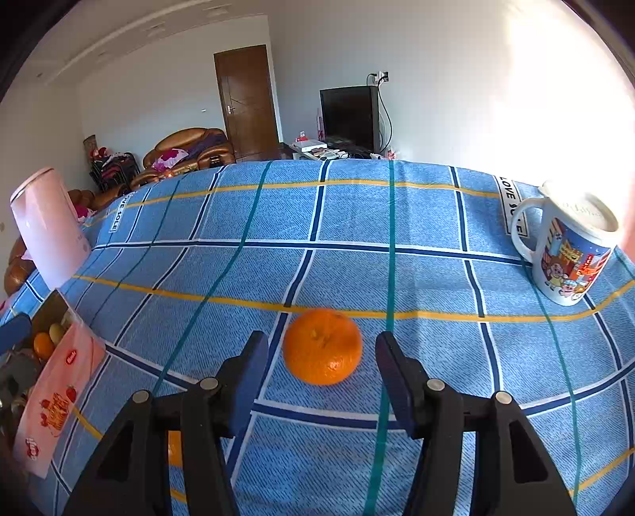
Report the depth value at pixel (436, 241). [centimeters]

22.2 cm

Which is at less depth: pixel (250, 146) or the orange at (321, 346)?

the orange at (321, 346)

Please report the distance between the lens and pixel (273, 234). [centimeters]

25.3 cm

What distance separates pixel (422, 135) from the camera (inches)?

43.1 in

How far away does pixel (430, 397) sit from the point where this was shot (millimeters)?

68 mm

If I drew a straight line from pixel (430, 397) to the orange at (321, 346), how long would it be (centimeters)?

6.8 cm

